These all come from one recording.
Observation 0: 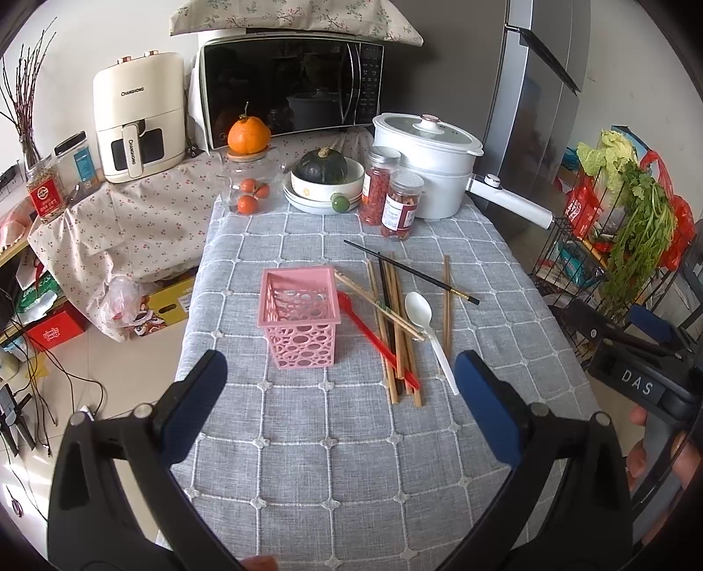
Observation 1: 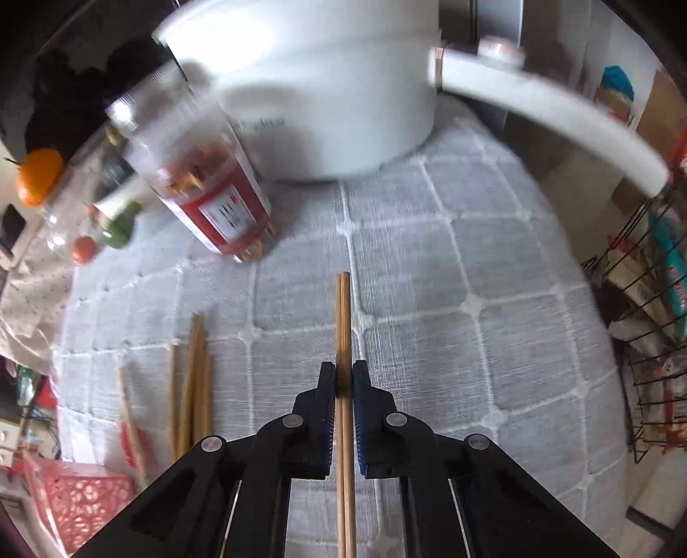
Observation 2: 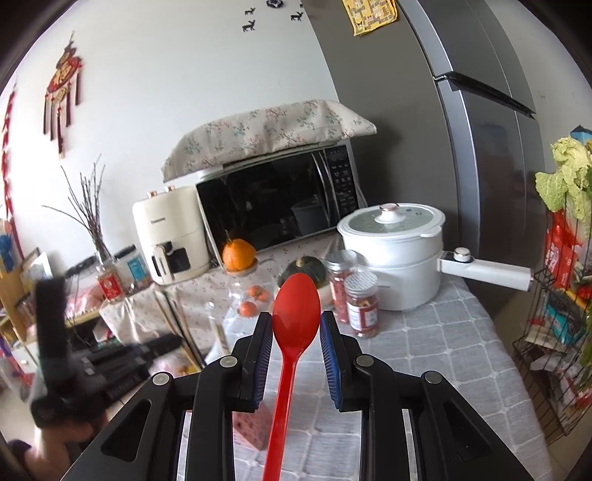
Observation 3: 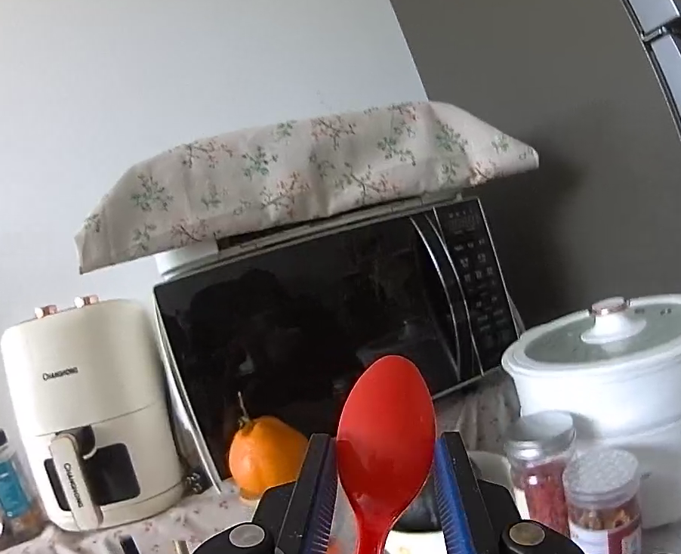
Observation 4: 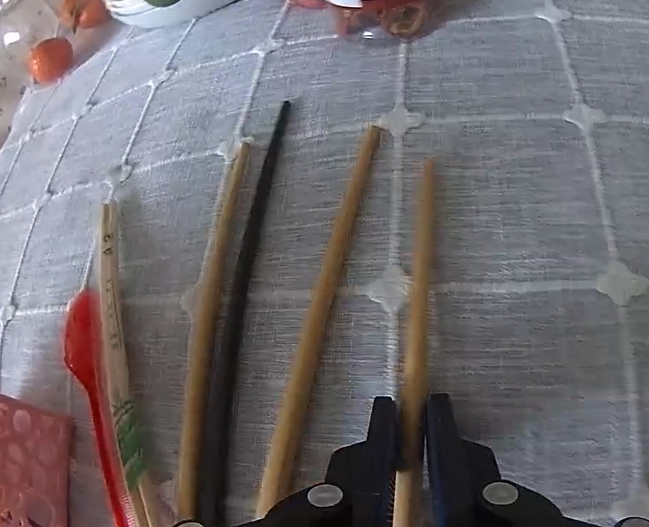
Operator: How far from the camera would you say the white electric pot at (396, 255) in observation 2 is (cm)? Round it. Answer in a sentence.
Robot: In camera coordinates, the white electric pot at (396, 255) in observation 2 has a depth of 38 cm.
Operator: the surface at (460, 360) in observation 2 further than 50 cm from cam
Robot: no
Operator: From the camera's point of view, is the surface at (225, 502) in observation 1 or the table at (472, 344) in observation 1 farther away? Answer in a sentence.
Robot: In terms of distance to the camera, between the table at (472, 344) in observation 1 and the surface at (225, 502) in observation 1 the larger belongs to the table at (472, 344) in observation 1.
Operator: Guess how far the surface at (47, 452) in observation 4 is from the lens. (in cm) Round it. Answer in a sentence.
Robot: The distance from the camera to the surface at (47, 452) in observation 4 is 14 cm.
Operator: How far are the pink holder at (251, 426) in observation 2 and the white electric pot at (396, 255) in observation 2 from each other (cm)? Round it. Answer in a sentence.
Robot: The vector from the pink holder at (251, 426) in observation 2 to the white electric pot at (396, 255) in observation 2 has a length of 35 cm.
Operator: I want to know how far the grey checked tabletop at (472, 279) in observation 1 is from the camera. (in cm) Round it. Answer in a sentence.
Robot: Looking through the camera, the grey checked tabletop at (472, 279) in observation 1 is about 16 cm away.
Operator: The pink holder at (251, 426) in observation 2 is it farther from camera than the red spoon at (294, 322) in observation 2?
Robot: yes
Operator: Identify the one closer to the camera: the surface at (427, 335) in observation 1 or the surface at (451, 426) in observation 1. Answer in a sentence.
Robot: Between the surface at (451, 426) in observation 1 and the surface at (427, 335) in observation 1, the nearer to the camera turns out to be the surface at (451, 426) in observation 1.
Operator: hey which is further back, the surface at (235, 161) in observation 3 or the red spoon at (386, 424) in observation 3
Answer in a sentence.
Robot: Comparing the surface at (235, 161) in observation 3 with the red spoon at (386, 424) in observation 3, the object at greater depth is the surface at (235, 161) in observation 3.
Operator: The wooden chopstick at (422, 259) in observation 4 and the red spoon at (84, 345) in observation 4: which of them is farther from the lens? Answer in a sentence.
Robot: Depth comparison of the wooden chopstick at (422, 259) in observation 4 and the red spoon at (84, 345) in observation 4: the farther is the red spoon.
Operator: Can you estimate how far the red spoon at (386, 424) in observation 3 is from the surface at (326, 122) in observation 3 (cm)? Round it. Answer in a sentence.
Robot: The segment joining the surface at (326, 122) in observation 3 and the red spoon at (386, 424) in observation 3 has a length of 50 cm.
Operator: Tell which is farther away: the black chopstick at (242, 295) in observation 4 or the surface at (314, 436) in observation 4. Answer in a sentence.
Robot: Of the black chopstick at (242, 295) in observation 4 and the surface at (314, 436) in observation 4, the one farther from the camera is the black chopstick at (242, 295) in observation 4.
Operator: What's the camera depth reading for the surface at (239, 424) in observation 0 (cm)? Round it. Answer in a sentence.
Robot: The z-distance from the camera to the surface at (239, 424) in observation 0 is 25 cm.
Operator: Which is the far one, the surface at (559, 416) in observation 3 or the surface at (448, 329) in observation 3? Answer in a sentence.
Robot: Of the two, the surface at (559, 416) in observation 3 and the surface at (448, 329) in observation 3, the farther is the surface at (448, 329) in observation 3.
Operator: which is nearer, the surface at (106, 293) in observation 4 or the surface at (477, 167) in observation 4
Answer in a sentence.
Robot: In the depth comparison of the surface at (106, 293) in observation 4 and the surface at (477, 167) in observation 4, the closer one is the surface at (477, 167) in observation 4.
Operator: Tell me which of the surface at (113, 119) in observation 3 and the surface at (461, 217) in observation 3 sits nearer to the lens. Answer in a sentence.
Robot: Between the surface at (461, 217) in observation 3 and the surface at (113, 119) in observation 3, the nearer to the camera turns out to be the surface at (461, 217) in observation 3.
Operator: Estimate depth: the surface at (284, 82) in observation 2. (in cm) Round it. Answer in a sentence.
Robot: Looking through the camera, the surface at (284, 82) in observation 2 is about 76 cm away.
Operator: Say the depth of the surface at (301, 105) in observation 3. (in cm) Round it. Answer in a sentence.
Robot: The depth of the surface at (301, 105) in observation 3 is 92 cm.
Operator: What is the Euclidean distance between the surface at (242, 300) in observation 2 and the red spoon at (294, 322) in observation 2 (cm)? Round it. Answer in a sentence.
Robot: The actual distance between the surface at (242, 300) in observation 2 and the red spoon at (294, 322) in observation 2 is close to 48 cm.
